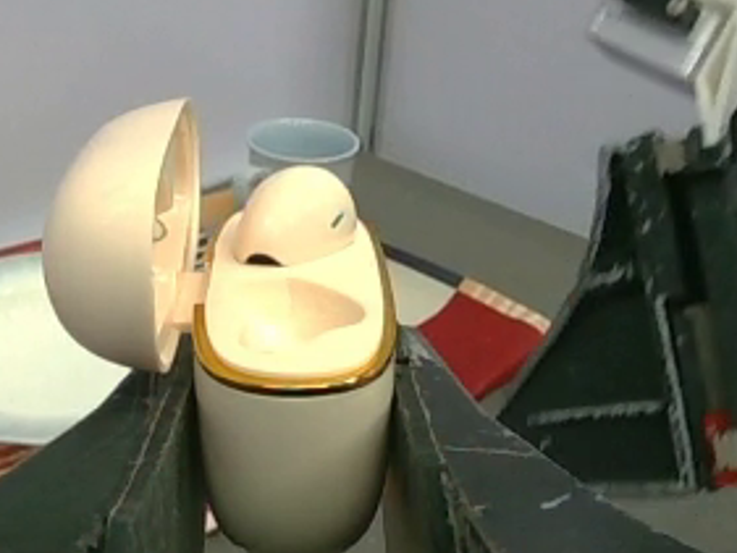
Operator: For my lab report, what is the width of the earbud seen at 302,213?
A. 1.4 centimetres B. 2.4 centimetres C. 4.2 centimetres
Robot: A.
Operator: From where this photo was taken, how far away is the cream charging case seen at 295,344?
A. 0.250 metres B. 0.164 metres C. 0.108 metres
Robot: C.
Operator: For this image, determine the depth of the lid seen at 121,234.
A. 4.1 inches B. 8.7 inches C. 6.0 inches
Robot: A.
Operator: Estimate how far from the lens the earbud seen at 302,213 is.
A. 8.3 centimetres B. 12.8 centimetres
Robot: B.
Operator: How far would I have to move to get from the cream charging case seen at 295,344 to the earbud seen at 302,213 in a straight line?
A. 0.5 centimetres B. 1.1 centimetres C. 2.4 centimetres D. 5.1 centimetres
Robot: C.
